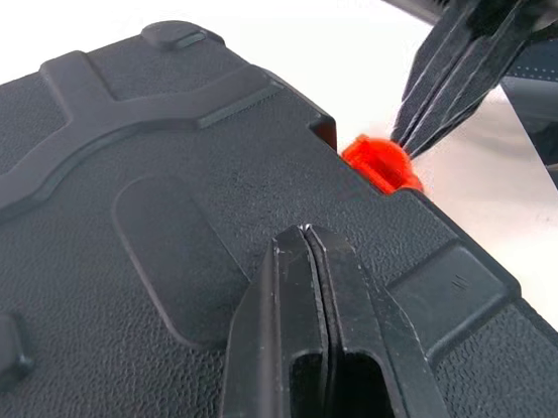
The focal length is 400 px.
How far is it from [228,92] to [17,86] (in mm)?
84

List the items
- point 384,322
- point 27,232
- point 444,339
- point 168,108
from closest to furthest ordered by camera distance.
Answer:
1. point 384,322
2. point 444,339
3. point 27,232
4. point 168,108

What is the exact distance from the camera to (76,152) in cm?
12.1

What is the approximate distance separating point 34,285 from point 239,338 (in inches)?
2.49

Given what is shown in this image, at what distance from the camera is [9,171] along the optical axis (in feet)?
0.391

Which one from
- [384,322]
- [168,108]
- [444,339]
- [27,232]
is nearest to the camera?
[384,322]

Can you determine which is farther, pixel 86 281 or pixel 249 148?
pixel 249 148

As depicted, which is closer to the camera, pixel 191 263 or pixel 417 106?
pixel 191 263

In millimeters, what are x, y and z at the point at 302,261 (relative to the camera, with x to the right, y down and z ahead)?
(5, 11, 80)

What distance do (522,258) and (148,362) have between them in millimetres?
144

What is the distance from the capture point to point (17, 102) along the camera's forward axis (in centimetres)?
14.2

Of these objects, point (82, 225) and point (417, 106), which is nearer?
point (82, 225)

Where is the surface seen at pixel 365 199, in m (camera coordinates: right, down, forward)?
(0.024, -0.002, 0.112)

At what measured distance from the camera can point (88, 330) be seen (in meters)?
0.089

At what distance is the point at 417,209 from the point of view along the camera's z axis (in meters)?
0.110

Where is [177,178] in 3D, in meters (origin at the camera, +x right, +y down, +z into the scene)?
(-0.030, -0.009, 0.117)

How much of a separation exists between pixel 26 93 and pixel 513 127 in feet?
0.728

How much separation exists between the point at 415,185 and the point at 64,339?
0.108 meters

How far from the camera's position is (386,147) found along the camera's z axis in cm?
13.4

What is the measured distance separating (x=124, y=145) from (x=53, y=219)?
31 millimetres

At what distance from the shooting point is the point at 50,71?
0.149 meters

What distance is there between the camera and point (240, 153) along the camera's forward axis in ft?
0.399

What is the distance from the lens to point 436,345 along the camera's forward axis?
8.6 centimetres
